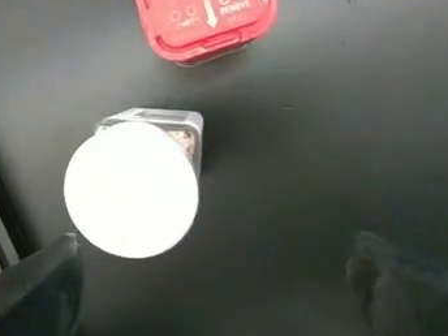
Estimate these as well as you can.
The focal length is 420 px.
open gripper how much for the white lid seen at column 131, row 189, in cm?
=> 4.5cm
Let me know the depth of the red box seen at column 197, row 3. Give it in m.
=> 0.161m
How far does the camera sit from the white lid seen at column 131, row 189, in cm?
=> 14.2cm
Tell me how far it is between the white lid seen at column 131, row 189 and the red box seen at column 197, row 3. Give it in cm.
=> 7.7cm
